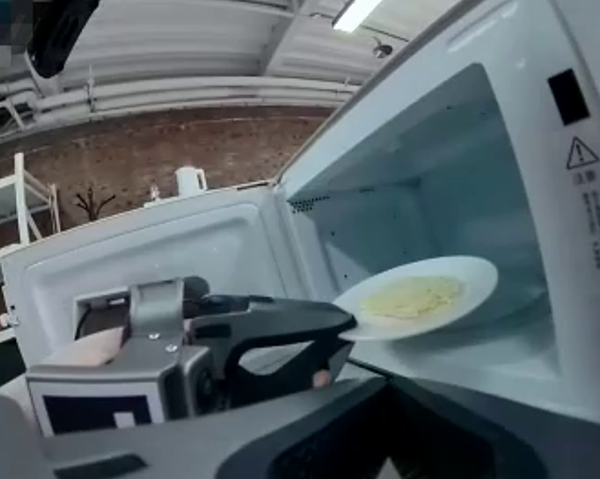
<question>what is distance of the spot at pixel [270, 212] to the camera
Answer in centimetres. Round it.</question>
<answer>33</answer>
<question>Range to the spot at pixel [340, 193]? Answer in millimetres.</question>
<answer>362</answer>
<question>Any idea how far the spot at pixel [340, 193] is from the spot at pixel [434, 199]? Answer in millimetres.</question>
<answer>166</answer>
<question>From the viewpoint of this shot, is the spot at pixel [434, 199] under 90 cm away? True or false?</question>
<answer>True</answer>
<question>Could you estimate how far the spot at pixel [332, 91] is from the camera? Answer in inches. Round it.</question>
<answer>101</answer>
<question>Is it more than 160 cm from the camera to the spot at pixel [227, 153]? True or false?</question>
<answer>True</answer>
